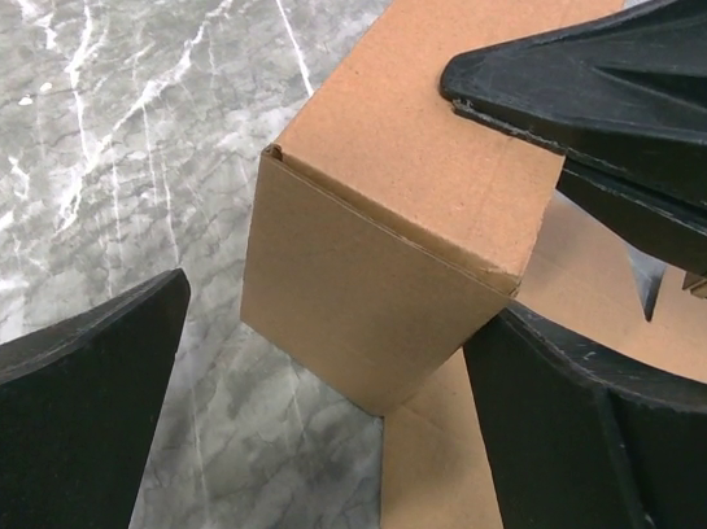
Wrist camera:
How far across, left or right, is the box at <397, 215> from the jaws?
Right by 1.8 centimeters.
